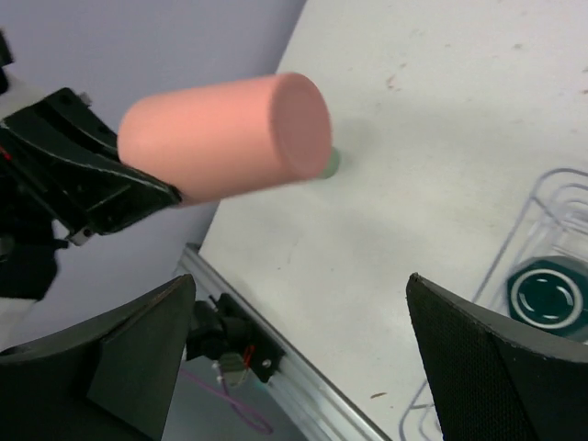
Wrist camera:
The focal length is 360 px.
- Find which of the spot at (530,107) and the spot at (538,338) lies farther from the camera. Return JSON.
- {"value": "spot at (530,107)"}
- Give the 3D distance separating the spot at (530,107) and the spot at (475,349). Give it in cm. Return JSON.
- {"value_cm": 46.6}
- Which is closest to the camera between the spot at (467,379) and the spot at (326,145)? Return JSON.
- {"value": "spot at (467,379)"}
